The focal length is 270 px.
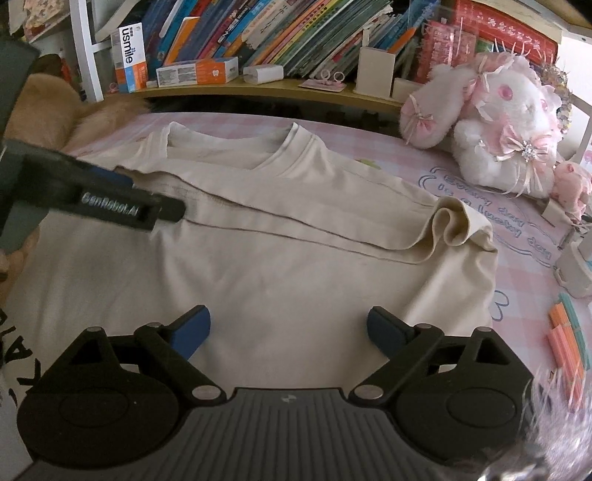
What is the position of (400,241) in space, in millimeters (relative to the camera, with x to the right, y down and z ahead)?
(81, -4, 186)

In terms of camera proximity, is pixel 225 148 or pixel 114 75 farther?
pixel 114 75

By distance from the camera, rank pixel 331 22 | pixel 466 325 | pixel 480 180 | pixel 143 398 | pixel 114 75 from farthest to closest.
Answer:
pixel 114 75 > pixel 331 22 > pixel 480 180 > pixel 466 325 > pixel 143 398

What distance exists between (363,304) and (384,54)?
0.342m

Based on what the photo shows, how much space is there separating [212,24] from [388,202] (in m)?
0.435

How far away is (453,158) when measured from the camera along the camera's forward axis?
304 millimetres

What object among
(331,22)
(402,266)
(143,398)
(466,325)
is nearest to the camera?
(143,398)

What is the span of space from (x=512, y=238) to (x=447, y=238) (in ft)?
0.419

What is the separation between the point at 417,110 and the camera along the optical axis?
11.44 inches

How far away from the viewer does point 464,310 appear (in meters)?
0.147

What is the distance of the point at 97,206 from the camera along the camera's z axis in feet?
0.371

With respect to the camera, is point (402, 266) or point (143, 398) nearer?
point (143, 398)

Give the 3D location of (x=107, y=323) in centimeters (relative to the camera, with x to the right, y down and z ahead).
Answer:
(-11.9, 5.2, 15.0)

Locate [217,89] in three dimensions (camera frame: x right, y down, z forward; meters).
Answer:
(-0.113, -0.256, 0.388)

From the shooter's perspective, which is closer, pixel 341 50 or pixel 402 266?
pixel 402 266

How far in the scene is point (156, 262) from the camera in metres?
0.188

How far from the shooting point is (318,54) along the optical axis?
14.33 inches

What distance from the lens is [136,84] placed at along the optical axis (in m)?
0.417

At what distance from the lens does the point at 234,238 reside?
202 mm

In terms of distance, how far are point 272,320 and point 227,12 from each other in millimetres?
485

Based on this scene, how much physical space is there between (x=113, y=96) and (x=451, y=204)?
589 millimetres

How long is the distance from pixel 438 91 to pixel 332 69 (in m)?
0.185

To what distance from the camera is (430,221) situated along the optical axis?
0.171 m
